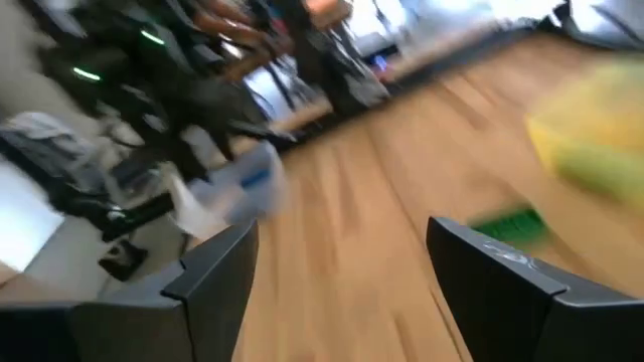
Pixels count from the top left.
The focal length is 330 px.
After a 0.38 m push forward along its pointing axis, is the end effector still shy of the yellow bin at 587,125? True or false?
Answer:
false
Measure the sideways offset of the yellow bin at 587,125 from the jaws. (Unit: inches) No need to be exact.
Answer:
12 right
